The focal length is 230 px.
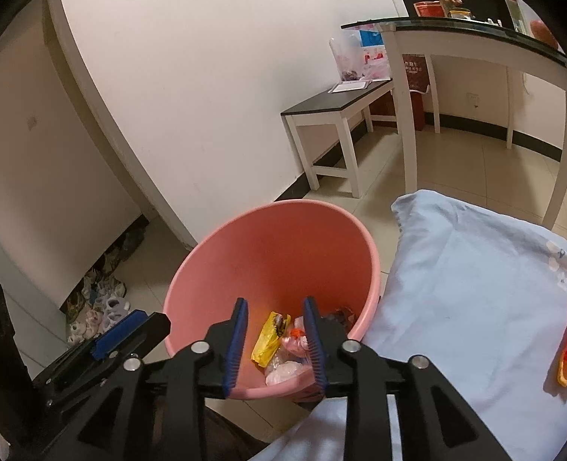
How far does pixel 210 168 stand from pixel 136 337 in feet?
2.490

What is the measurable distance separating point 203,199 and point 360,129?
128.3cm

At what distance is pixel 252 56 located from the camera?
76.5 centimetres

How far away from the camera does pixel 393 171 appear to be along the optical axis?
114.0 centimetres

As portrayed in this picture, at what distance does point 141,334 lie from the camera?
11.3cm

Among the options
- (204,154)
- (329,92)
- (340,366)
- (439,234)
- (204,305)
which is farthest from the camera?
(329,92)

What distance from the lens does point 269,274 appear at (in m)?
0.336

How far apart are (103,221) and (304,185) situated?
5.195 ft

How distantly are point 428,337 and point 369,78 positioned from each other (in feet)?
5.039

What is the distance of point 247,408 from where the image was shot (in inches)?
20.72

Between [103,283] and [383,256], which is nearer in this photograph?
[383,256]

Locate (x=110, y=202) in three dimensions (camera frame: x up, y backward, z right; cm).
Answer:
(24.7, -145.7, -137.8)

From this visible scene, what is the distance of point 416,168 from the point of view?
0.708 metres

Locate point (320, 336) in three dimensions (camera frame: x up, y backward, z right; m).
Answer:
(-0.042, -0.084, 0.015)

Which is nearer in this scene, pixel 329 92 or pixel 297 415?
pixel 297 415

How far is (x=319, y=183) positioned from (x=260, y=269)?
101.5 cm

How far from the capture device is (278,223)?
11.49 inches

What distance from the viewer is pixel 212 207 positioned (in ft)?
2.742

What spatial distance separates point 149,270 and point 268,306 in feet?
3.802

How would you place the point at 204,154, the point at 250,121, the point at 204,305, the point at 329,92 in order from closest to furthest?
1. the point at 204,305
2. the point at 204,154
3. the point at 250,121
4. the point at 329,92

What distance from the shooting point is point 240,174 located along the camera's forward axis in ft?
2.940

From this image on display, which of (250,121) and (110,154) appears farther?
(110,154)

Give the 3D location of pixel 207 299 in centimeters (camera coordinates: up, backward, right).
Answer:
(-8.8, -27.5, -9.8)
